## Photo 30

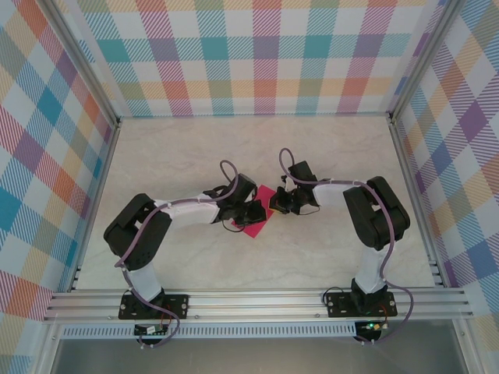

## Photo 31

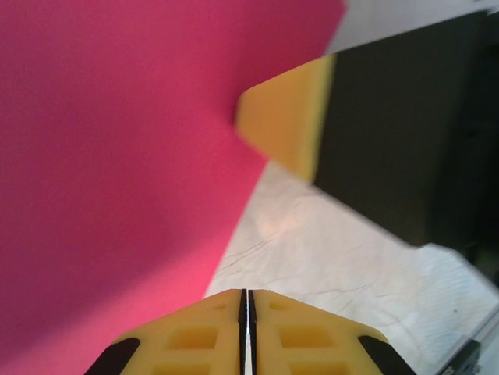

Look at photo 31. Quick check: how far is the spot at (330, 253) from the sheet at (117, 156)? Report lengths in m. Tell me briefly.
0.122 m or so.
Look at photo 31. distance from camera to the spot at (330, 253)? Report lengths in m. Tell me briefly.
Estimated at 0.167 m.
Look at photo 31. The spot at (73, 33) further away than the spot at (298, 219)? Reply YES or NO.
NO
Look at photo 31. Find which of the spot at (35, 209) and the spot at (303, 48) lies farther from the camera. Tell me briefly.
The spot at (303, 48) lies farther out.
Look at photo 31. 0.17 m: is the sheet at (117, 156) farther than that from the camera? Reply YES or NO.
NO
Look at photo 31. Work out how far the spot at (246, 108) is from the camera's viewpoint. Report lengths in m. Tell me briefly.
Looks like 0.104 m.
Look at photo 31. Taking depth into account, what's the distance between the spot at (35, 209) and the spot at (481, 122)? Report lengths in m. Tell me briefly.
roughly 0.118 m
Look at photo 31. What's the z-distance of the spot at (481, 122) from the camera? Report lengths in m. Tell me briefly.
Estimated at 0.075 m.
